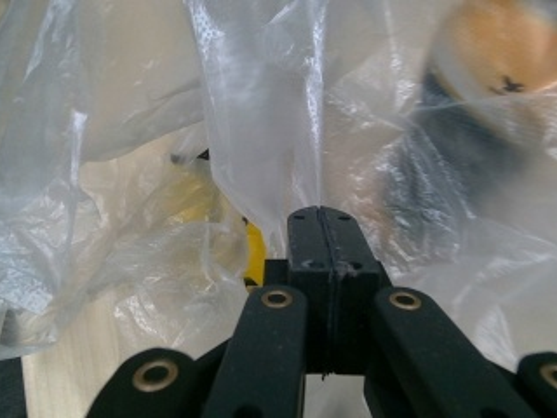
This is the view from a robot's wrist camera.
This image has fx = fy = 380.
How far away from the viewer does the point at x=260, y=86 sit? Tell me briefly. Answer: Estimated at 0.154 meters.
Range to the point at x=53, y=394? Tell me briefly. Answer: I'd estimate 0.170 meters.
Tell me how far into the scene the point at x=420, y=300 sits, measured from the camera. Tell me briefly. Answer: 0.070 meters or so.
Which one is farther, camera-wise: the point at x=178, y=244 or the point at x=409, y=298? Tell me briefly. Answer: The point at x=178, y=244 is the farther one.
Estimate the distance between the camera and the point at x=441, y=283. Tell me briefly. Answer: Around 0.192 meters.
Estimate the distance between the camera and the point at x=281, y=101. Tell me briefly. Answer: Depth: 0.157 meters.
Between the point at x=281, y=101 and the point at x=260, y=86, how far is it? Tell me briefly. Answer: About 0.011 meters, straight-line.
Taking depth into account, what's the distance between the point at x=441, y=283 and the point at x=409, y=298? Tell me briefly. Answer: Just about 0.136 meters.
